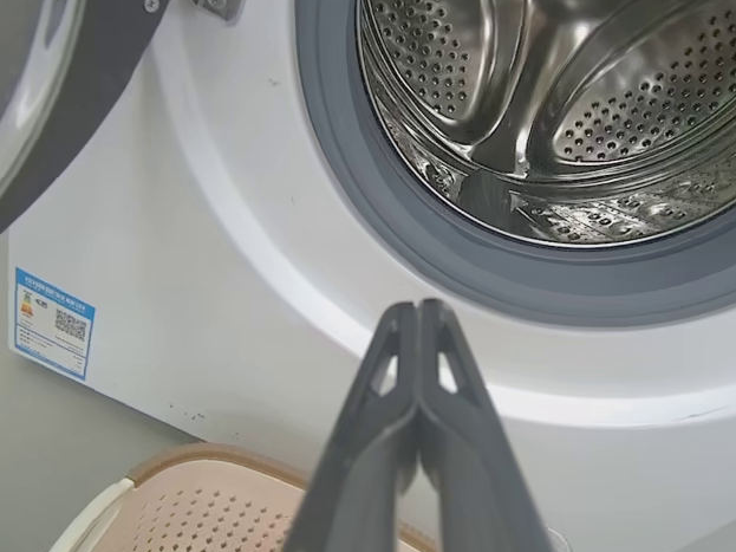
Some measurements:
Query: what is distance between the spot at (682,184) and the spot at (429,92)
(in inches)
Result: 12.8 inches
Query: Tell me how far into the scene the spot at (416,80) sits, measured from the camera. (in inches)
Result: 28.6 inches
Query: Compared with the spot at (162,30), is the spot at (617,157) farther from the camera?
Result: Yes
Query: Quick one: depth of the spot at (10,15)? (in inches)
Result: 6.7 inches
